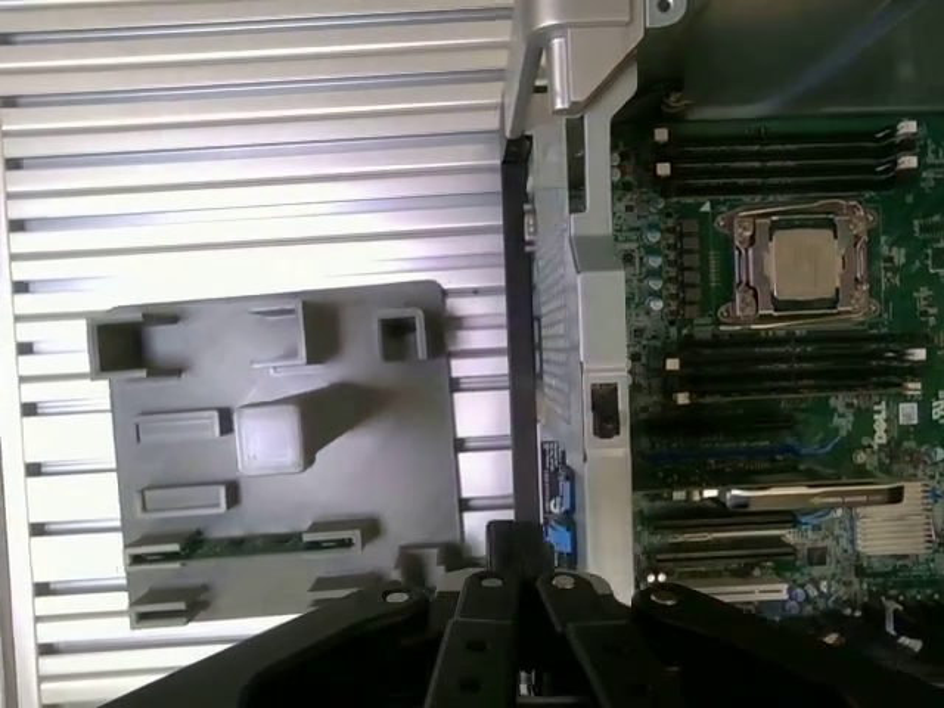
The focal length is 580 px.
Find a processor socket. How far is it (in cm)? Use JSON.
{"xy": [801, 264], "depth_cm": 35.0}
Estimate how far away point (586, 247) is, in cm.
21.7
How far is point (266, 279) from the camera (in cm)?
37.8
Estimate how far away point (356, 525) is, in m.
0.361
